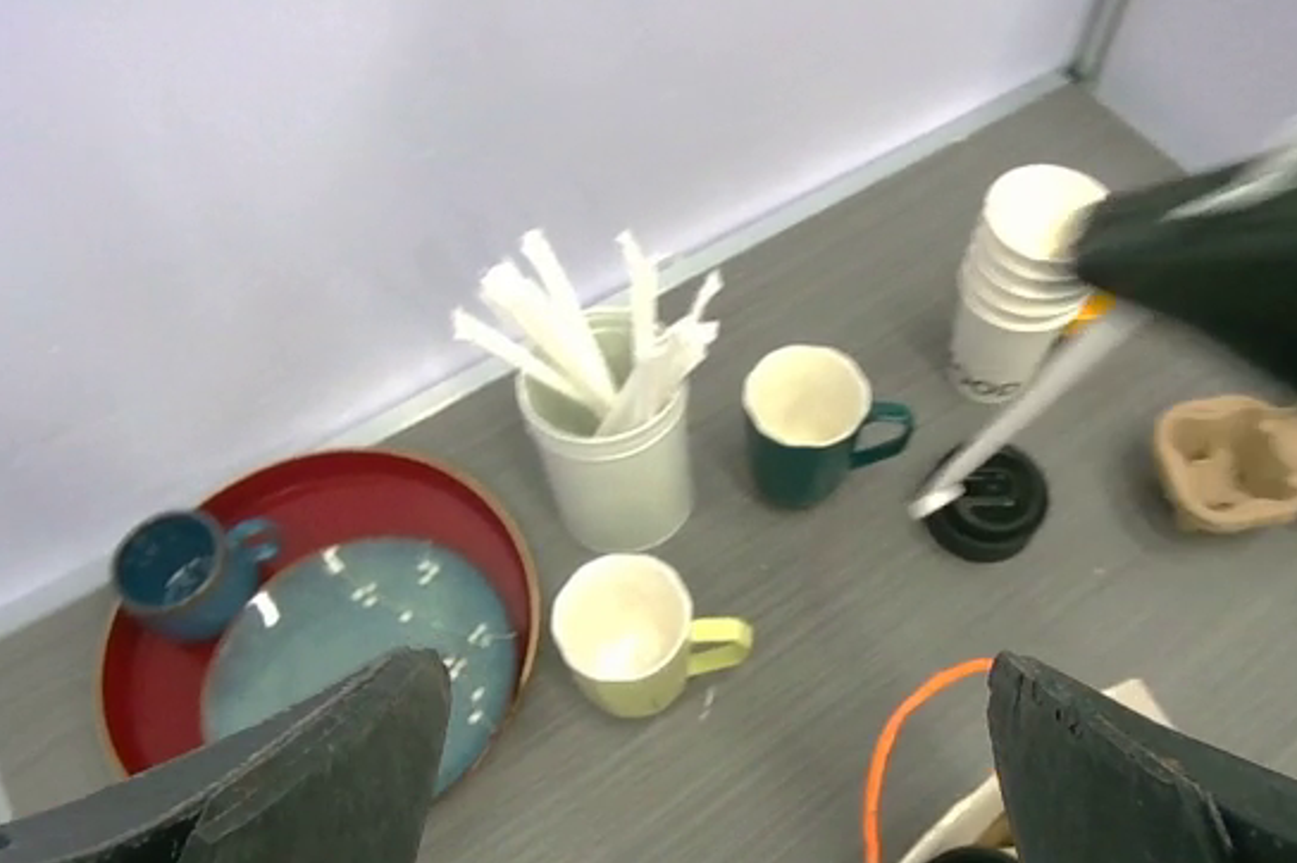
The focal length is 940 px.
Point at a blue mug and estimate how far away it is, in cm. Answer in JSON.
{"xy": [187, 573], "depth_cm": 66.0}
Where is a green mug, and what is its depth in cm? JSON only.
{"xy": [811, 406], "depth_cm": 67.1}
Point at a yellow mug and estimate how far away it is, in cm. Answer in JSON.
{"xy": [630, 640], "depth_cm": 57.4}
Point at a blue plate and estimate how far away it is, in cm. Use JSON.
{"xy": [356, 601], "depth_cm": 66.9}
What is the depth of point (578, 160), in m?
0.71
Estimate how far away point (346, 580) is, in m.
0.67
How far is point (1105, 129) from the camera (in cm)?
92.1
